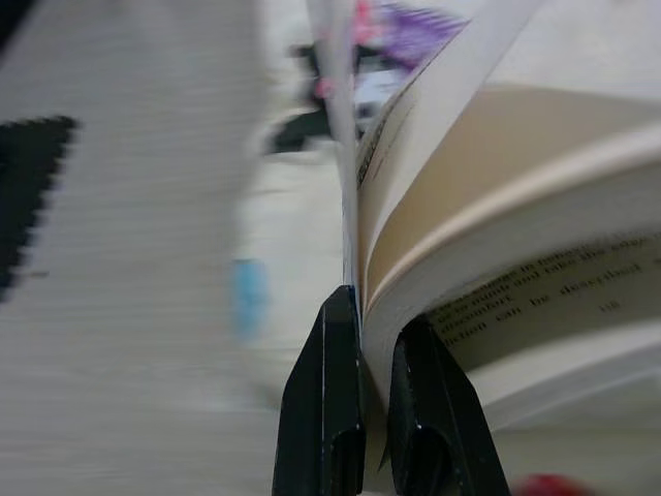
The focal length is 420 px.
Is the spot at (273, 180) less than 340 mm away from where the picture was taken? (yes/no) No
Tell me which of the spot at (584, 372) and the spot at (172, 204) sits nearer to the lens. The spot at (584, 372)
Camera-wise, the spot at (133, 186) or the spot at (256, 273), which is closer? The spot at (256, 273)
How far away does the spot at (523, 231) sit from the point where this was shot? 62 mm
Guess how far the spot at (306, 262) is from the lens. 377 mm
